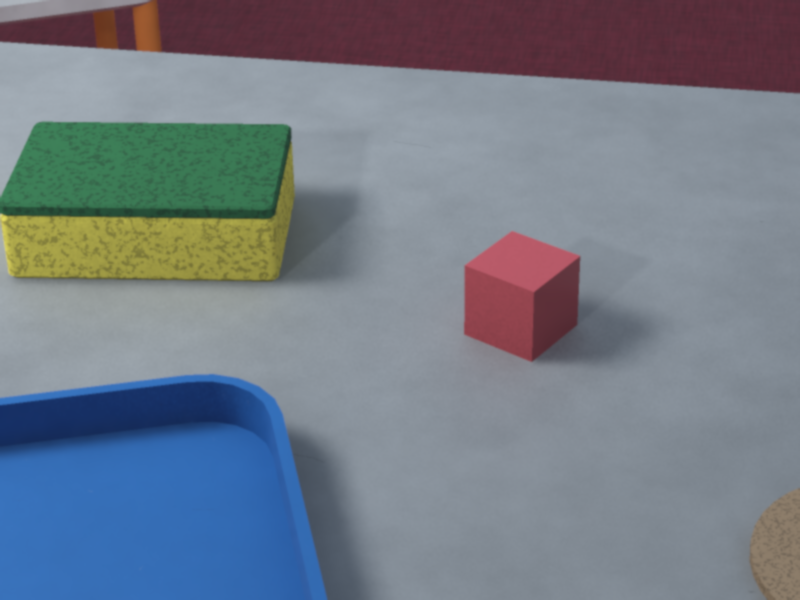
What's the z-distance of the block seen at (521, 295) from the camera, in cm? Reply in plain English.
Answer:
71.0cm.
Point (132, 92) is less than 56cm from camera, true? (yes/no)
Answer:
No
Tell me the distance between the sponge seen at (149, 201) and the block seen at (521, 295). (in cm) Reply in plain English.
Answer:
~16.2cm
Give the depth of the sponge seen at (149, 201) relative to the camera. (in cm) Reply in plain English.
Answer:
The sponge seen at (149, 201) sits about 76.0cm away.
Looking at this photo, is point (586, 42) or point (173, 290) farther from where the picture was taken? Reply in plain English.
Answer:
Point (586, 42), by depth.
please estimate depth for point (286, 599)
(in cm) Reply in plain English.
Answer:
I'd estimate 60.6cm.
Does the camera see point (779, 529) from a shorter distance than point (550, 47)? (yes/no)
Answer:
Yes
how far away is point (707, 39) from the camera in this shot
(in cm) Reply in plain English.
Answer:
Roughly 298.3cm from the viewpoint.
